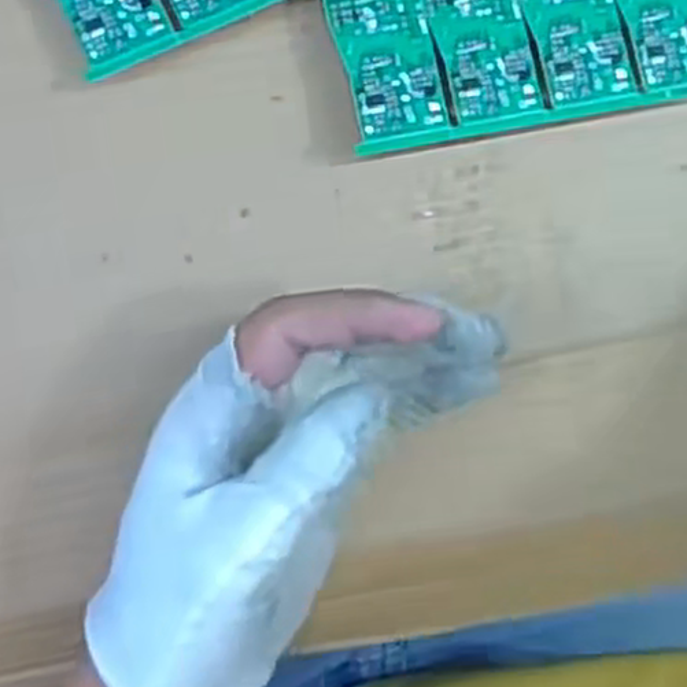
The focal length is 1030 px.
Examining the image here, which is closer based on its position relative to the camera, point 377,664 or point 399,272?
point 399,272

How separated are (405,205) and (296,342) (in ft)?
0.298

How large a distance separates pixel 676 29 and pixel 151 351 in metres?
0.221

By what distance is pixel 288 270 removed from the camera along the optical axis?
37.3 cm

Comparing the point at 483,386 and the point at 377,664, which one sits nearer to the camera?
the point at 483,386

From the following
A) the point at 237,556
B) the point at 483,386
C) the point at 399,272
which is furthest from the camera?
the point at 399,272

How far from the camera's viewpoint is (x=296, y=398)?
328 millimetres

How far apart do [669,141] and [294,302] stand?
0.169 meters

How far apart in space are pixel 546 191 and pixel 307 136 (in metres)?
0.091

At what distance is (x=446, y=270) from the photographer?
37.9cm

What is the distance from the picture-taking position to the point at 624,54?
0.361m

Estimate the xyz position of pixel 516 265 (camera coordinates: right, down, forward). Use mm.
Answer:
(64, -30, 383)

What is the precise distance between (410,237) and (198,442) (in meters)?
0.118

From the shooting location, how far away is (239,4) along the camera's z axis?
346mm

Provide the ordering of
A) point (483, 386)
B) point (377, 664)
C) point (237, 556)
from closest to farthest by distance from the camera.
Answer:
point (237, 556), point (483, 386), point (377, 664)

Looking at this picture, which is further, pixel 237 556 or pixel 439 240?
pixel 439 240

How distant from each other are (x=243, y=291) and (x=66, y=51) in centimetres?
10.7

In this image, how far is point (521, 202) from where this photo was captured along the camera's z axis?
380mm

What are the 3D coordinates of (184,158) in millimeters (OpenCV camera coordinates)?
(-57, -67, 364)

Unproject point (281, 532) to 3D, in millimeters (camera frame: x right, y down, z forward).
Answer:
(-17, 51, 292)

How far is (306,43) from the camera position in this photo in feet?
1.197

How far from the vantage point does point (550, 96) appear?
0.358 meters

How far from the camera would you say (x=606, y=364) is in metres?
0.389
